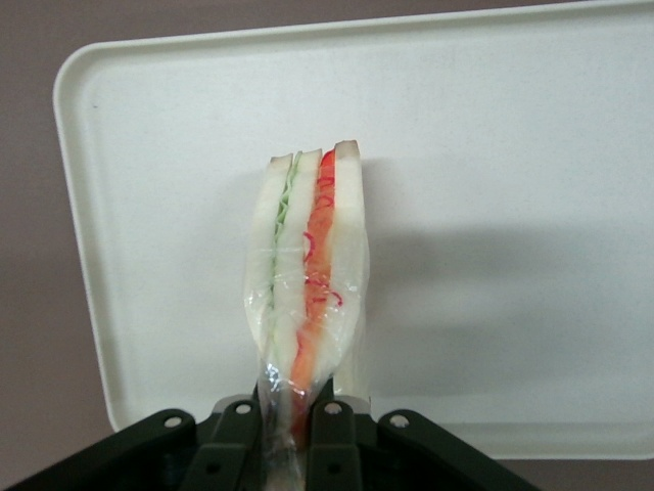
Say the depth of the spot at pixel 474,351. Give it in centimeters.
25.3 centimeters

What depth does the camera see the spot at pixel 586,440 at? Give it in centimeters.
25.7 centimeters

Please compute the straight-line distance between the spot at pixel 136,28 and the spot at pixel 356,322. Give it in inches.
8.6 inches

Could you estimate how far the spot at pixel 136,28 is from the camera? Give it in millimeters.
231 millimeters

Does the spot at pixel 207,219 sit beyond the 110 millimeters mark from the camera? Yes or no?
yes

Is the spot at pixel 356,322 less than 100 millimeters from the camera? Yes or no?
no

